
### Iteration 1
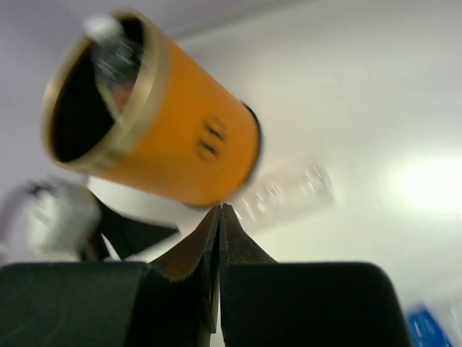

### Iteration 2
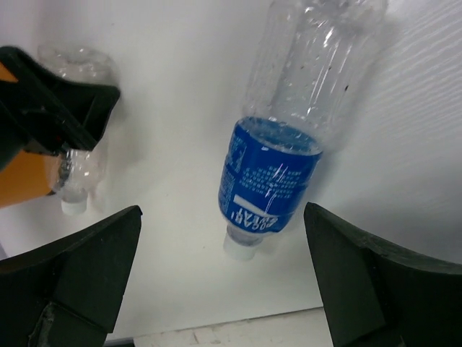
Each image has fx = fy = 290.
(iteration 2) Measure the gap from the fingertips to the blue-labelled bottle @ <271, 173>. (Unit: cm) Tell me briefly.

4.7 centimetres.

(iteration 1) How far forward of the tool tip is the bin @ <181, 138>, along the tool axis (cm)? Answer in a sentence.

I'd say 19.0 centimetres.

